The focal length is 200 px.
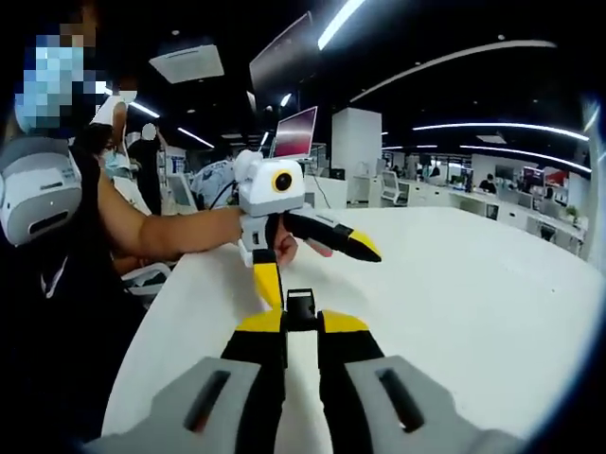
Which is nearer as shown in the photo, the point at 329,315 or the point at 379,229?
the point at 329,315

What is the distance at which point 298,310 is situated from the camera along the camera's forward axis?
128 millimetres

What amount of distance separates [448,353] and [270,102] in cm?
121.3

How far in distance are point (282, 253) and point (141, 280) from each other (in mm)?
690

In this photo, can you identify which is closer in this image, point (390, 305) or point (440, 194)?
point (390, 305)

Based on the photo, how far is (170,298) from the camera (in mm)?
209

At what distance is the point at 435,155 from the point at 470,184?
8.515ft

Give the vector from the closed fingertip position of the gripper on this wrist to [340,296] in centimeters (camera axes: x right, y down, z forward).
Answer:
(3.6, 3.2, 10.6)

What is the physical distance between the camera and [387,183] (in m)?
3.445

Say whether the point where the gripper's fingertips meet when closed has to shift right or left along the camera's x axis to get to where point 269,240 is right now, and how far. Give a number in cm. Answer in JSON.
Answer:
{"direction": "left", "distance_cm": 5.1}

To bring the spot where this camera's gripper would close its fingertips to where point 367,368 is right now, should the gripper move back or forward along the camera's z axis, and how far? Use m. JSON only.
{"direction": "back", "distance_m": 0.073}

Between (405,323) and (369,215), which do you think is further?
(369,215)

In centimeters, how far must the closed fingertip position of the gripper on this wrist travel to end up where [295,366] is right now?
6.4

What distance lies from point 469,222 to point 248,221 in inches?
30.52

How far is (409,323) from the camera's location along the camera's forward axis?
17.3 cm

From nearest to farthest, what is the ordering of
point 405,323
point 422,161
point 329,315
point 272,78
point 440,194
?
point 329,315 → point 405,323 → point 272,78 → point 440,194 → point 422,161

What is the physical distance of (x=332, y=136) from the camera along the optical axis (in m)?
5.224

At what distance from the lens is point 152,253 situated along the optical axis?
329 millimetres

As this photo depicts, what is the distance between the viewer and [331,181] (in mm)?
2184

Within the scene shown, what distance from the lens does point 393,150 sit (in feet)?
16.842

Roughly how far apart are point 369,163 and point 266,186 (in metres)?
4.878

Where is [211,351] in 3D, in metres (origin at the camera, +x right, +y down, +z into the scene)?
(-0.083, 0.115, 0.142)

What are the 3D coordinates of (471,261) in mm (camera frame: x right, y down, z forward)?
(337, 71, 287)

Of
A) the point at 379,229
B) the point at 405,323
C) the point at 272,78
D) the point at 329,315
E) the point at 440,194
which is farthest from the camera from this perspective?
the point at 440,194

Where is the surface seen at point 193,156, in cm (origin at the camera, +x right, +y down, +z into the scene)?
(-315.4, -203.0, 495.4)

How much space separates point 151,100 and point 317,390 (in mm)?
4942

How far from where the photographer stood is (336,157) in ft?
17.001
